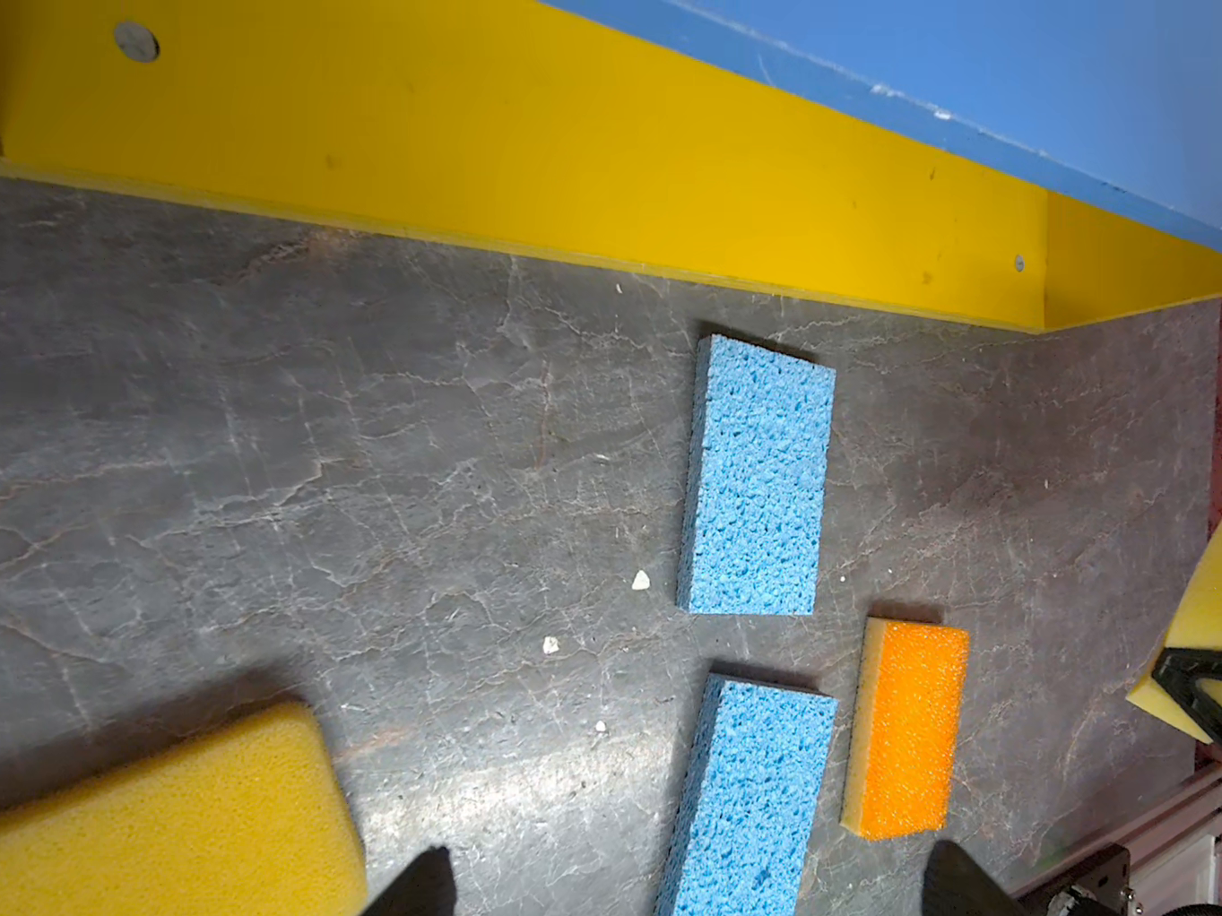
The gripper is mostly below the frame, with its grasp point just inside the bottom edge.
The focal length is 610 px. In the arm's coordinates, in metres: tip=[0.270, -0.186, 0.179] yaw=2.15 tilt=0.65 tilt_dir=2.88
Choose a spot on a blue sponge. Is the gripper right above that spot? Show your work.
Blue sponge: at (758, 756)
Where the gripper would land: (467, 651)
Offset right in the picture ≈ 0.132 m
Offset up in the picture ≈ -0.061 m
Picture right, in the arm's axes = (cos(yaw), sin(yaw)) = (cos(2.15), sin(2.15)) = (-0.547, 0.837)
Picture up, in the arm's axes = (-sin(yaw), cos(yaw)) = (-0.837, -0.547)
Move = offset right × picture right + offset up × picture up = 0.132 × (-0.547, 0.837) + (-0.061) × (-0.837, -0.547) = (-0.021, 0.144) m
Goal = tip + move = (0.270, -0.186) + (-0.021, 0.144) = (0.249, -0.042) m
Distance to move = √((-0.021)² + 0.144²) = 0.146 m
Lined up (within 0.02 m)? 0.146 ≥ 0.02, so no
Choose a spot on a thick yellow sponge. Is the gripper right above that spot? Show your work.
Thick yellow sponge: at (913, 655)
Where the gripper would land: (467, 651)
Offset right in the picture ≈ 0.237 m
Offset up in the picture ≈ -0.026 m
Picture right, in the arm's axes = (cos(yaw), sin(yaw)) = (cos(2.15), sin(2.15)) = (-0.547, 0.837)
Picture up, in the arm's axes = (-sin(yaw), cos(yaw)) = (-0.837, -0.547)
Move = offset right × picture right + offset up × picture up = 0.237 × (-0.547, 0.837) + (-0.026) × (-0.837, -0.547) = (-0.108, 0.213) m
Goal = tip + move = (0.270, -0.186) + (-0.108, 0.213) = (0.162, 0.027) m
Distance to move = √((-0.108)² + 0.213²) = 0.239 m
Lined up (within 0.02 m)? 0.239 ≥ 0.02, so no
